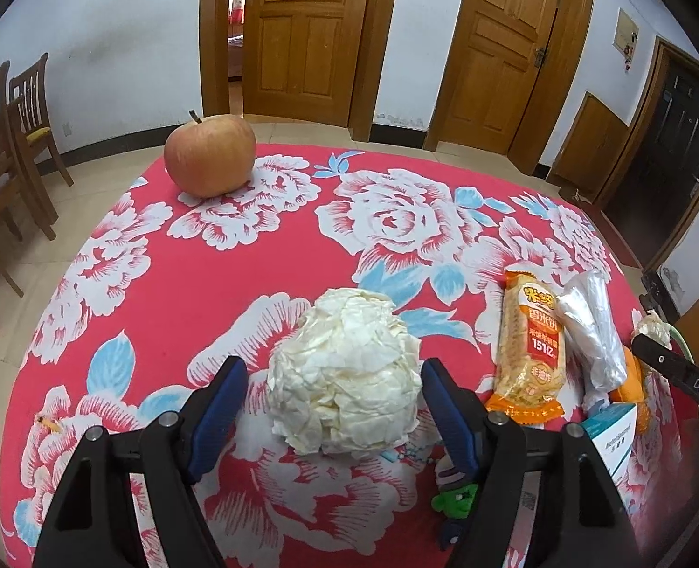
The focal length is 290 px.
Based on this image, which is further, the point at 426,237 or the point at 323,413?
the point at 426,237

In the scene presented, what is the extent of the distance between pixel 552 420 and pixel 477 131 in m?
2.214

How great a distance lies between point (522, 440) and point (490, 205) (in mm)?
237

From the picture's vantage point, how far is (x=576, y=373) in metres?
0.140

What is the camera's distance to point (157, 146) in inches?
52.81

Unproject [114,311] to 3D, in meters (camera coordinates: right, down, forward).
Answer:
(-0.134, 0.016, 0.123)

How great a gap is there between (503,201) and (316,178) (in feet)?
0.624

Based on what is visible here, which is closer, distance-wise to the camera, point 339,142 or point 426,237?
point 426,237

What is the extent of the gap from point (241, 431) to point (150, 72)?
6.021 feet

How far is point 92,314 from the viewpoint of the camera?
0.118 metres

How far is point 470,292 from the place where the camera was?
17.0cm

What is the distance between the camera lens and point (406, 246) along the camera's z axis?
0.615 feet

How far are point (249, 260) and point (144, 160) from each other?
66.84 inches

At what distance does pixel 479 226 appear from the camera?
0.717 feet

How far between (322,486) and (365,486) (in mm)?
18

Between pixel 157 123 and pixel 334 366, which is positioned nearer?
pixel 334 366

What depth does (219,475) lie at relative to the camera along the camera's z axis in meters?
0.088

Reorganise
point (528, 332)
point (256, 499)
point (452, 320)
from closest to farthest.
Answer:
point (256, 499), point (528, 332), point (452, 320)

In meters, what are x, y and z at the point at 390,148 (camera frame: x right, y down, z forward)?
(0.245, -0.797, 1.551)

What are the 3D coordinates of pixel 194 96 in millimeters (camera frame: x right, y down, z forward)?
(-849, -1053, 1173)

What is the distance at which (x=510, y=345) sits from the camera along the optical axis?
13.4cm

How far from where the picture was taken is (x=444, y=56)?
3.766ft

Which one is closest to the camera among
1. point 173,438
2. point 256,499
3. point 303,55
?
point 173,438
